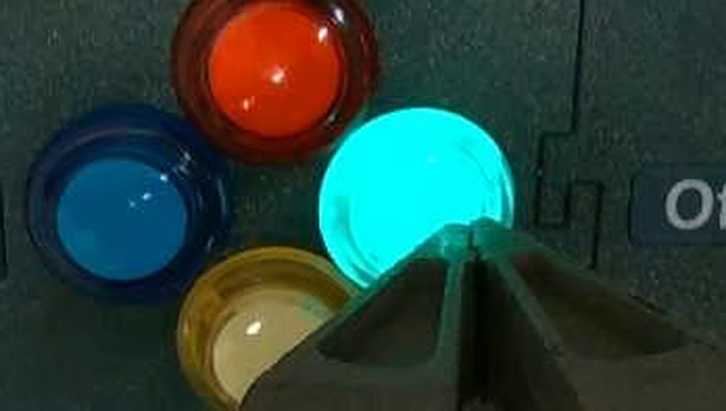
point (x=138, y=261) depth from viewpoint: 14cm.
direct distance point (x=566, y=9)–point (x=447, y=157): 3cm.
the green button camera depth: 15cm.
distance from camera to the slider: Not visible.
